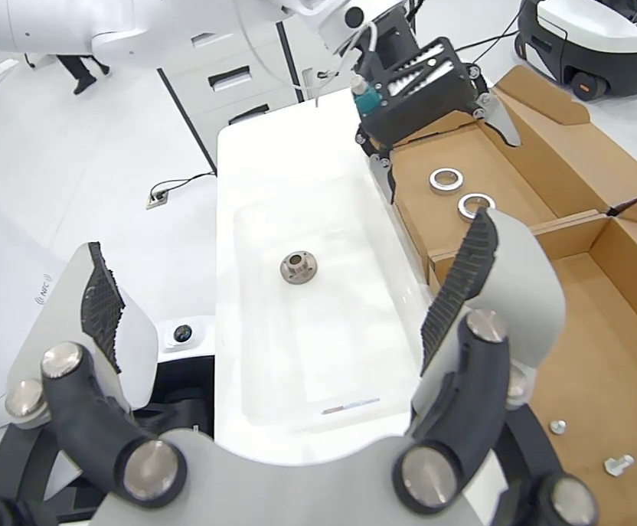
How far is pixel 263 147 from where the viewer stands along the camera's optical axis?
769 mm

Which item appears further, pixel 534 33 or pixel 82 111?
pixel 82 111

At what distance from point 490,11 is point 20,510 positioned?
9.721 ft

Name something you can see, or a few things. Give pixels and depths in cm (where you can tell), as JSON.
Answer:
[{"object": "clear tray", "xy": [358, 359]}, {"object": "metal flange", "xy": [298, 266], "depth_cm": 53.8}]

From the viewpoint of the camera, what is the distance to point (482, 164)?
60.0 cm

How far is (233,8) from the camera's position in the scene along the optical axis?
31.9cm

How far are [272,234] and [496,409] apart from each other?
21.94 inches

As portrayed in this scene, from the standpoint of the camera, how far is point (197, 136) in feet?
3.828

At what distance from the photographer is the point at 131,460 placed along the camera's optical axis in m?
0.059

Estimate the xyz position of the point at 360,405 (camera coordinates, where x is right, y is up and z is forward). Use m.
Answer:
(0.044, -0.159, 0.433)

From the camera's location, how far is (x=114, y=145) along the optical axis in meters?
2.319

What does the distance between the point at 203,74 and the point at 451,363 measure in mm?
1125

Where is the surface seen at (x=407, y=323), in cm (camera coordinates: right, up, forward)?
(10.7, -7.5, 47.4)

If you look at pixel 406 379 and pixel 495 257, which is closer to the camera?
pixel 495 257

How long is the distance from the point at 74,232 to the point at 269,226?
68.86 inches

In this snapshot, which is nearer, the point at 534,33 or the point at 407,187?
the point at 407,187

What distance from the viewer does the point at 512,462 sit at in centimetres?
8.0

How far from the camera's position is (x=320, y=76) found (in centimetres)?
101.9
